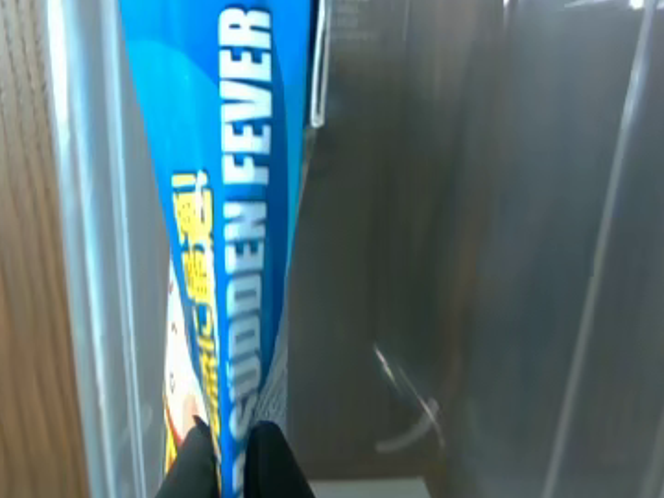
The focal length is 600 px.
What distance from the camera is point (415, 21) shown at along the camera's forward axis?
0.206 m

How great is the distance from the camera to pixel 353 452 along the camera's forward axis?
0.851 ft

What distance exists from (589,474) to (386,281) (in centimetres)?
13.7

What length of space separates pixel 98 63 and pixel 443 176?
5.01 inches

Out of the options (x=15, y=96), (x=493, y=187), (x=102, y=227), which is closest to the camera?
(x=15, y=96)

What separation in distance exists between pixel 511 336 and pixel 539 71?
102 millimetres

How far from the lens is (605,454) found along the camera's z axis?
0.283 metres

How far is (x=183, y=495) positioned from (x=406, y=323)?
0.596ft

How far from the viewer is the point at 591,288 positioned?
253 millimetres

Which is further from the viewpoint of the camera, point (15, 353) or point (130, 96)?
point (15, 353)

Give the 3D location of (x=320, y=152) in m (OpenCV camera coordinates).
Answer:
(-0.005, -0.034, 0.214)

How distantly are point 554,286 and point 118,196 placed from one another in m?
0.171

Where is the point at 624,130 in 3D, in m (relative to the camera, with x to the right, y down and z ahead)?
(0.103, -0.043, 0.233)

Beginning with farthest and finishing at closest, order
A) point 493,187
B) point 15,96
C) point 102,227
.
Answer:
1. point 493,187
2. point 102,227
3. point 15,96

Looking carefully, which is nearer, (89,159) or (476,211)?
(89,159)

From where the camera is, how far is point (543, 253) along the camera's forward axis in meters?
0.244

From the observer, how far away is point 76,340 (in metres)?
0.220

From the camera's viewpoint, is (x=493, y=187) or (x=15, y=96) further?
(x=493, y=187)

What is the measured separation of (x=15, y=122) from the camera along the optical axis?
7.50 inches

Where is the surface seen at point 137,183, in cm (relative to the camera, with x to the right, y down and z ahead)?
(-6.9, -2.3, 20.5)

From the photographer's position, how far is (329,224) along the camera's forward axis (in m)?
0.224

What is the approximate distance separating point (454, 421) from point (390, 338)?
0.051 metres

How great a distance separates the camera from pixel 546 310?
25.3 centimetres
